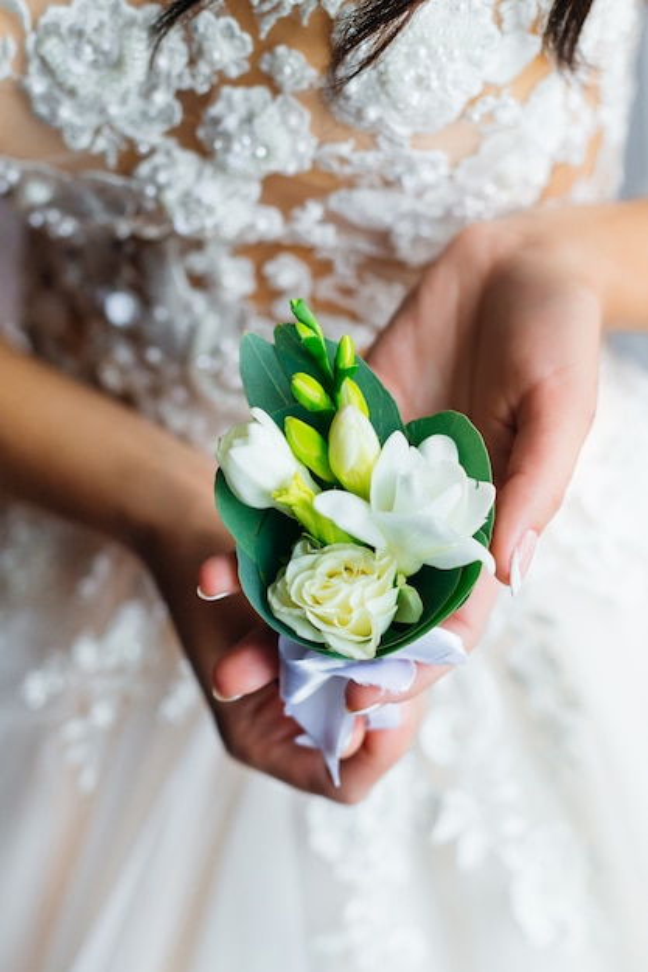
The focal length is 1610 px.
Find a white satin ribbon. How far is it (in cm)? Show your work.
Pixel: (330, 688)
Edge pixels: (286, 713), (462, 645)
Apparent span = sqrt((462 - 286)^2 + (713 - 645)^2) = 189 px
Physical span ≈ 5.0 cm
Distance from the camera = focal length * physical span / apparent span = 1610 * 5.0 / 189 = 42.6 cm
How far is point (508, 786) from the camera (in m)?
0.567
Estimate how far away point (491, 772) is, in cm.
57.3
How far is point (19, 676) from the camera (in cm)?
66.2
